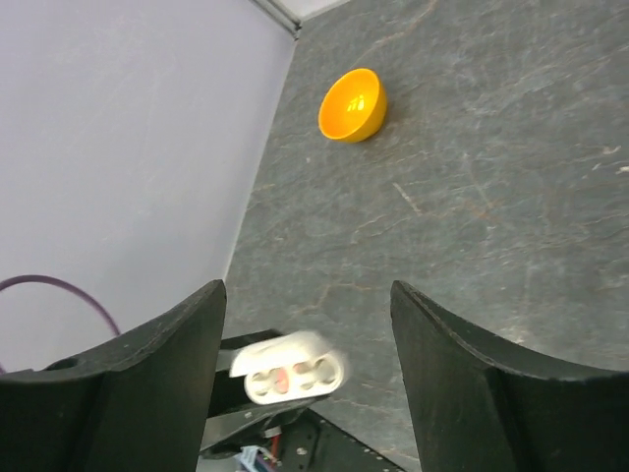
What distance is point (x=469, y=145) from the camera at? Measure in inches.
18.6 inches
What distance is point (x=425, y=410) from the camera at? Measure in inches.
4.1 inches
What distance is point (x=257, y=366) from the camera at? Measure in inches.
8.7 inches
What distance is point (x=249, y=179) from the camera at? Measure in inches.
34.0 inches
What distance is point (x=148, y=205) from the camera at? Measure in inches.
28.6 inches
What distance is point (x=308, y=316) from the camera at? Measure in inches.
23.0 inches
